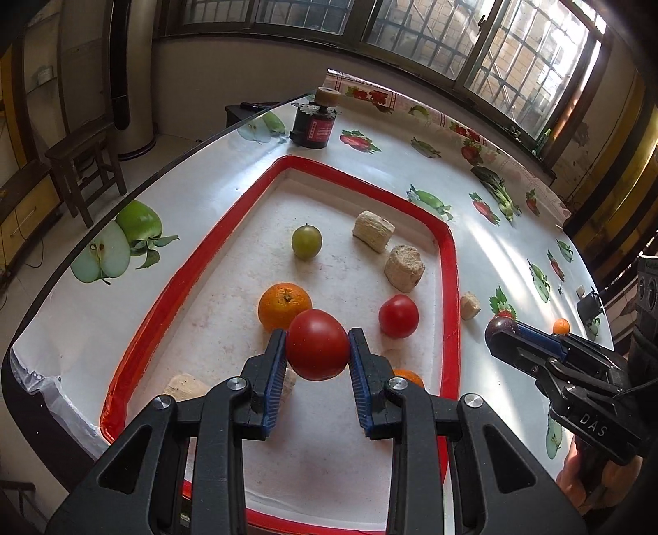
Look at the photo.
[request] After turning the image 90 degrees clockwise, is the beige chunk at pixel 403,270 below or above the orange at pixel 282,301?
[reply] below
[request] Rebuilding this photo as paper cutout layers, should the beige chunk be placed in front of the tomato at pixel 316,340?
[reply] no
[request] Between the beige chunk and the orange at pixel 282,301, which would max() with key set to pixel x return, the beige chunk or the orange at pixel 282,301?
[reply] the beige chunk
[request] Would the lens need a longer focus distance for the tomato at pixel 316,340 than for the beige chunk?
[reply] no
